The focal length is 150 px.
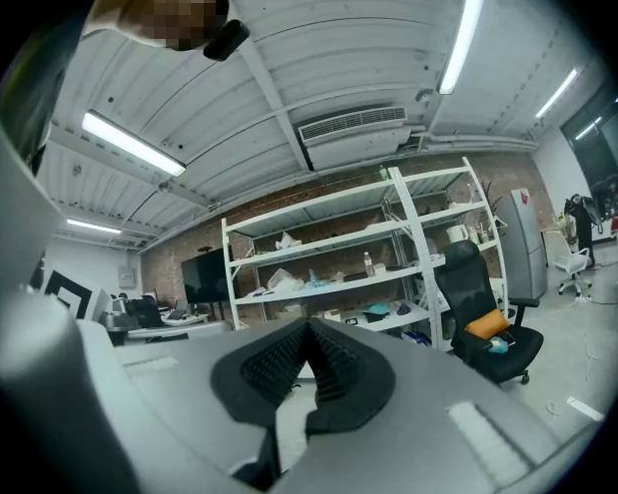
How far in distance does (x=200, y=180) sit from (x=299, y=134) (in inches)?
65.86

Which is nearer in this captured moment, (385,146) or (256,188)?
(385,146)

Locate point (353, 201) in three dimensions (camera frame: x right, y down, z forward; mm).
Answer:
(497, -507, 1581)

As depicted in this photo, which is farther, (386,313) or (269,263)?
(269,263)

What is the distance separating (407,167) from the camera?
1.78m

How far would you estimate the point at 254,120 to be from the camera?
1.16 meters

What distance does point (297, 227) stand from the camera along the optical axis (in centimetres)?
204.0

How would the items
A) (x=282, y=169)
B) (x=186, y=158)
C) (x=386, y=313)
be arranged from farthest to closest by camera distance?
(x=282, y=169)
(x=186, y=158)
(x=386, y=313)

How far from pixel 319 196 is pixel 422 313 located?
1823 mm

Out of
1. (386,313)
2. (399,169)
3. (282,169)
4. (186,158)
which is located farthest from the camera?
(282,169)

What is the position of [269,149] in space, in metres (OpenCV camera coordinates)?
(-0.529, -1.297, 1.742)

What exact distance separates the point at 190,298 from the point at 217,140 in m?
2.29

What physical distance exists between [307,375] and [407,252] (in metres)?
1.73

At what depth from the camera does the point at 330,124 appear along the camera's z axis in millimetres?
1315

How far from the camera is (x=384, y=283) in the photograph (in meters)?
1.70

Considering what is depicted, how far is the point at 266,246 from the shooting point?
2.11m

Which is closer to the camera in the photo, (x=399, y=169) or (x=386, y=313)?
(x=386, y=313)

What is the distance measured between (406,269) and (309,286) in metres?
0.86

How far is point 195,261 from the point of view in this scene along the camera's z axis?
195.7cm

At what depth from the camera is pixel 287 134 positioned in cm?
140.2

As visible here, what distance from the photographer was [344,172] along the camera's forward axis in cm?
199.0

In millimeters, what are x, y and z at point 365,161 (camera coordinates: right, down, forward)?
(764, -1147, 1775)

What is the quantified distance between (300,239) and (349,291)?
95.5 cm
